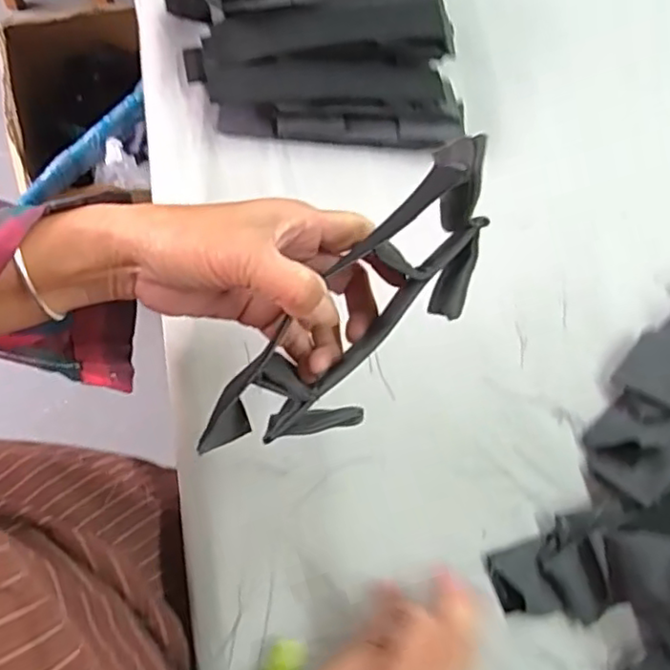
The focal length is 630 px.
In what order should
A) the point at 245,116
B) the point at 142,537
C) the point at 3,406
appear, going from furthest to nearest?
the point at 3,406 > the point at 245,116 > the point at 142,537

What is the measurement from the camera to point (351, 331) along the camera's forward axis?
32.9 centimetres

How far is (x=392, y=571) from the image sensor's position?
384mm

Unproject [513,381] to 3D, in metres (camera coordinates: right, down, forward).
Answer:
(0.129, 0.033, 0.452)

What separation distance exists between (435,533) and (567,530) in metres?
0.083

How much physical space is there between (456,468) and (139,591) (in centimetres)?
21.6

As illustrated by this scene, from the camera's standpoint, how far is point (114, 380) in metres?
0.401

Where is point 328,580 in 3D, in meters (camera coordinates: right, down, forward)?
(-0.004, 0.149, 0.379)

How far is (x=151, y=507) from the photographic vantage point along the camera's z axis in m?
0.430

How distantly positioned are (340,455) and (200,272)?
0.187m

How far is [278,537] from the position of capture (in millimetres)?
391

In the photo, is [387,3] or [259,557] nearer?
[259,557]

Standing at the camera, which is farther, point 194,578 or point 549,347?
point 549,347

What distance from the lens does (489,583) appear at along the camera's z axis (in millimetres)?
394

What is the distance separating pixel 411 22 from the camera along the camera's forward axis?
1.616ft

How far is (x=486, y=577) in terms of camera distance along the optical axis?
394mm

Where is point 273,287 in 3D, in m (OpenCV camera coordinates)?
(-0.027, -0.021, 0.275)

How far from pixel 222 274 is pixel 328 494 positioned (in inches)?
7.45

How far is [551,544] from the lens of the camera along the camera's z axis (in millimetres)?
397

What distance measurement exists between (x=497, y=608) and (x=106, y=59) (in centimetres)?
122.1

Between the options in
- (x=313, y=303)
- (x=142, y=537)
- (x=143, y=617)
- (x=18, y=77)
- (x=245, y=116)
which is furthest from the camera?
(x=18, y=77)

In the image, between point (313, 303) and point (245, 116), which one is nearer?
point (313, 303)

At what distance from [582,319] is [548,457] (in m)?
0.112
